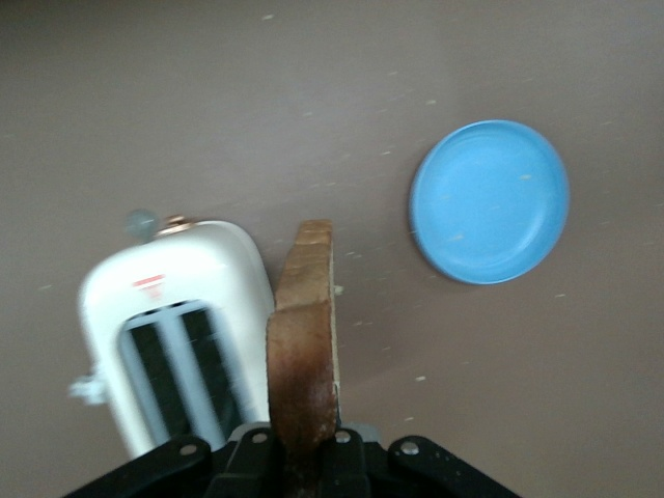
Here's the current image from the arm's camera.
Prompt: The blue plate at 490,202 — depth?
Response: The blue plate at 490,202 sits about 50.4 cm away.

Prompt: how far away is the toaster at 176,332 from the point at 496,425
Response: approx 45.8 cm

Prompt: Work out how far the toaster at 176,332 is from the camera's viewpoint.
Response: It's 32.2 cm away.

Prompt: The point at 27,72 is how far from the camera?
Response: Its depth is about 41.8 cm.

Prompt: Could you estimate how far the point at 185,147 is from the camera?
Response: Around 45.0 cm.

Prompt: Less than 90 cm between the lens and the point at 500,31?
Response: yes

